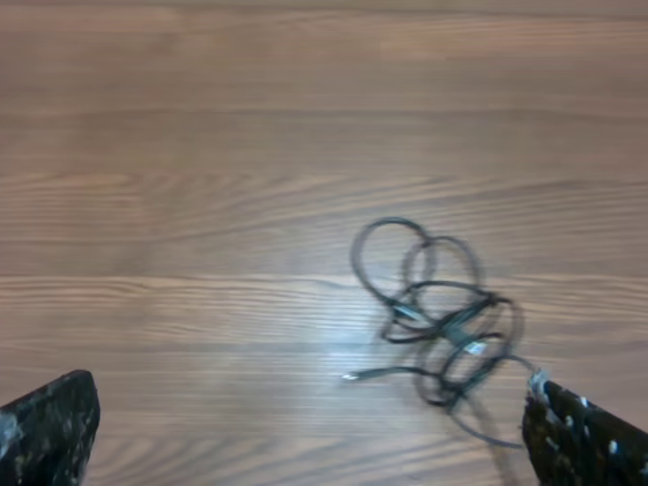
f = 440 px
Query: Of the point at column 222, row 459 and the point at column 598, row 228, which has the smaller depth?
Result: The point at column 222, row 459 is the nearer one.
Query: Quick check: how far is the point at column 461, row 324 from the point at column 222, row 459?
Result: ~0.277 meters
Query: Taking 0.2 meters as the threshold, is the point at column 269, row 301 beyond it from the camera?
Result: yes
